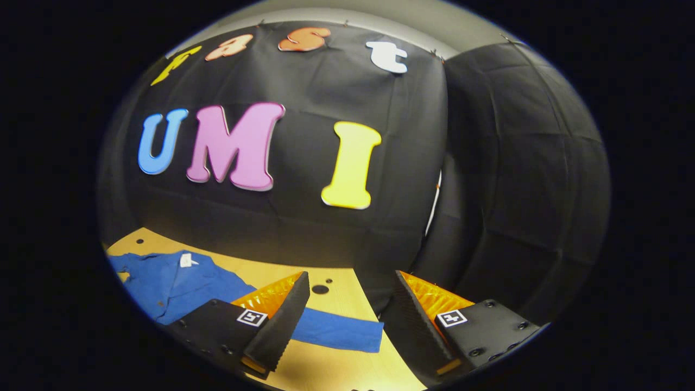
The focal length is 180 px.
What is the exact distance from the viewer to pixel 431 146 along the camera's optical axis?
0.619 meters

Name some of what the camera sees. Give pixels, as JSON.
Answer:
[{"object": "outstretched sleeve", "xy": [339, 332]}]

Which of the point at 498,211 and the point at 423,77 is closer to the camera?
the point at 498,211

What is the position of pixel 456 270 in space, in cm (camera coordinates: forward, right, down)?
(54.7, 42.8, 32.3)

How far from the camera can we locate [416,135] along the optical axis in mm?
596

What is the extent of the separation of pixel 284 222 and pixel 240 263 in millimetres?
268

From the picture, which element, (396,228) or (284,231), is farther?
(396,228)

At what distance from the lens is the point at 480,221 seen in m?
0.524

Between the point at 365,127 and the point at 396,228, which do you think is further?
the point at 396,228

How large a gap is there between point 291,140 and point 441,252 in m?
0.735

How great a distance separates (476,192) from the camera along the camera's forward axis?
550 millimetres

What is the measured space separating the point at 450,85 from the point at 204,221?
1.325 m

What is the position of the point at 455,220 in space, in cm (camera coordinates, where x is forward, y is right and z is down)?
(60.7, 43.0, 9.6)

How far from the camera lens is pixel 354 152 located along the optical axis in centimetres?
54.5

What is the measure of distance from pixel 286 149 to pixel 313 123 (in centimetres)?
13.0

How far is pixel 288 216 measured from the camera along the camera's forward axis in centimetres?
53.5

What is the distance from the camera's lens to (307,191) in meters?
0.529

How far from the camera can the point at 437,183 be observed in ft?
2.166
